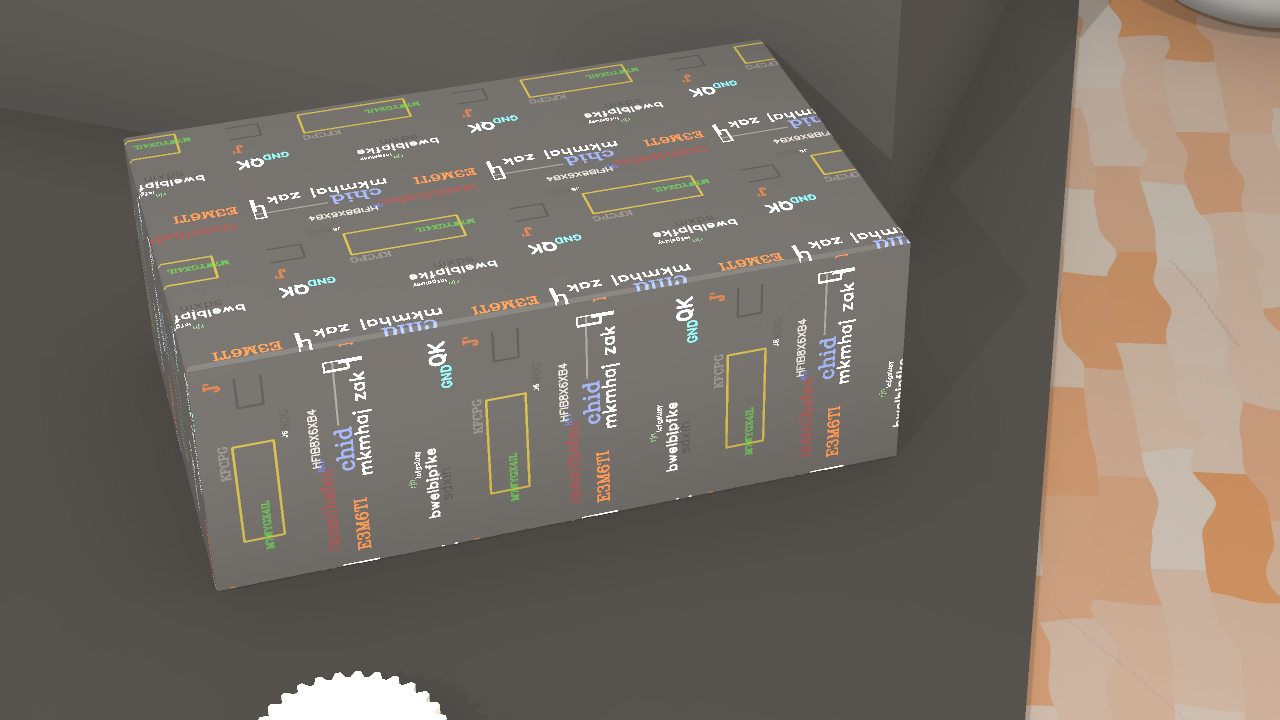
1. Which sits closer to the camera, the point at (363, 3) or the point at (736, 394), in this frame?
The point at (736, 394) sits closer.
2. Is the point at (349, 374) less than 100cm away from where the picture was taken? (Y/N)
Y
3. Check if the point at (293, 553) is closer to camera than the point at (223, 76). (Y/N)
Y
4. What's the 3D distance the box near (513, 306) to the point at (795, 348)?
I'd say 7cm.
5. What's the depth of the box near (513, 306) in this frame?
It's roughly 54cm from the lens.
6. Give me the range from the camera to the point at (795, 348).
It's roughly 57cm from the lens.
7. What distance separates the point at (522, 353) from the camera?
54cm.
